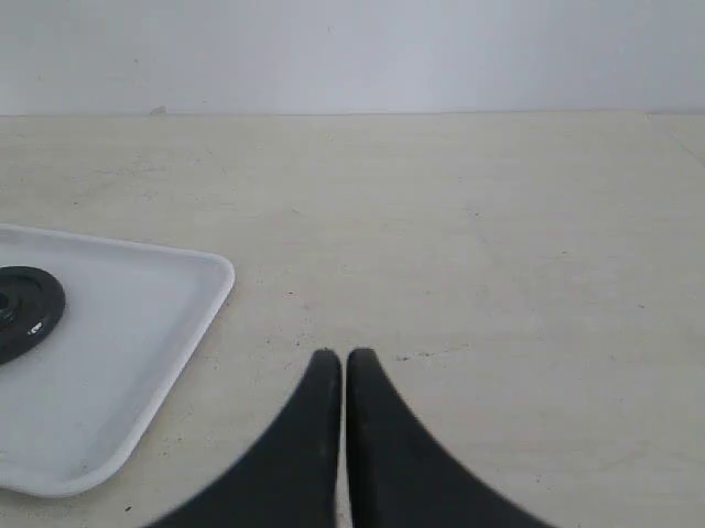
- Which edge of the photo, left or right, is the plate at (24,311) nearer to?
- left
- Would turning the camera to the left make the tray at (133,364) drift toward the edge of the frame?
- no
